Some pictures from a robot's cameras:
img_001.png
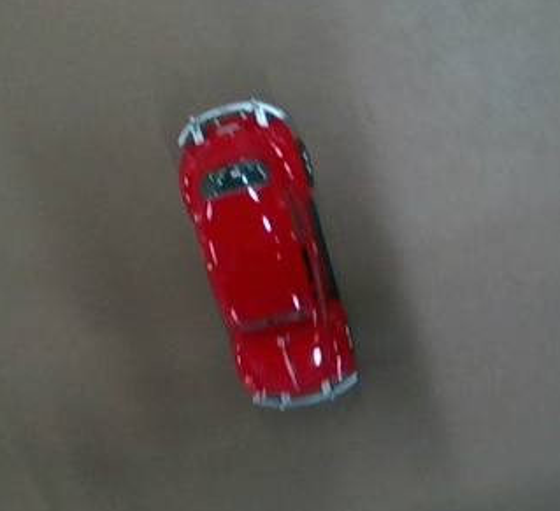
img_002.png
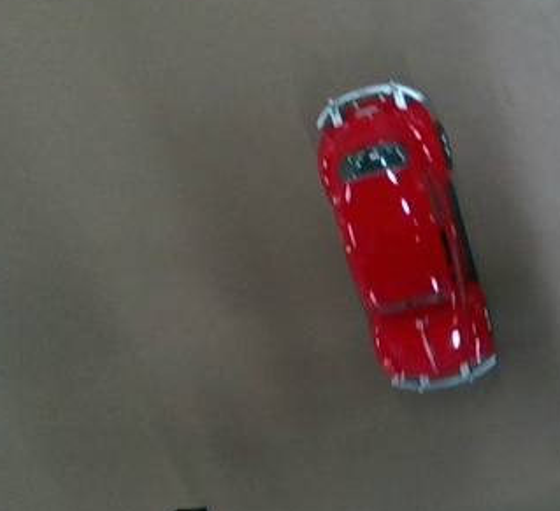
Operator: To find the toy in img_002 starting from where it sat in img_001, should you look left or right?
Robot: Right.
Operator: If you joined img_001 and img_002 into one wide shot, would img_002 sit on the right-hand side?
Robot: No.
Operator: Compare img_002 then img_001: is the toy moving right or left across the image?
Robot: Left.
